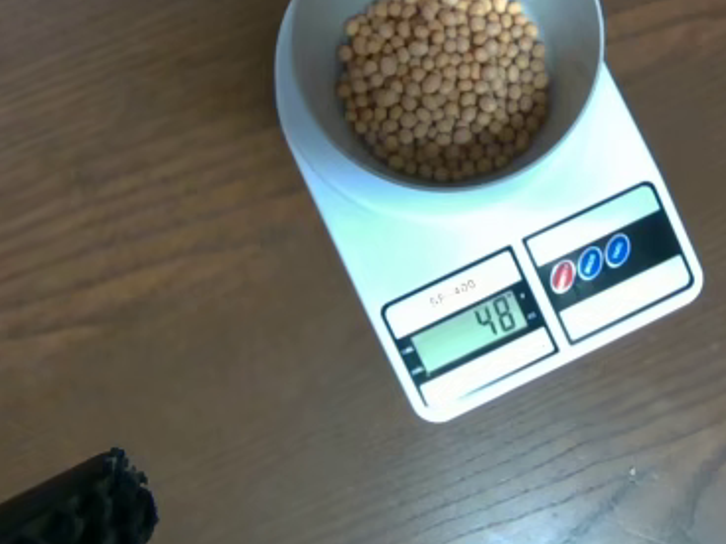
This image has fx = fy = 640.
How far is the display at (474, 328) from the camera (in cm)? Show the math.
Actual span: about 5.2 cm
Edge pixels: (418, 355), (520, 307)
Span in the image = sqrt((520 - 418)^2 + (355 - 307)^2) = 113 px
Distance from the camera = focal length * actual span / span in the image = 640 * 5.2 / 113 = 29.5 cm
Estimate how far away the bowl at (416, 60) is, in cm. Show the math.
Actual span: about 11.9 cm
Edge pixels: (294, 70), (603, 45)
Span in the image = sqrt((603 - 294)^2 + (70 - 45)^2) = 310 px
Distance from the camera = focal length * actual span / span in the image = 640 * 11.9 / 310 = 24.6 cm
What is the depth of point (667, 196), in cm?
30.2
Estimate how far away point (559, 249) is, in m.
0.300
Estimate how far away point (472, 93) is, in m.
0.272
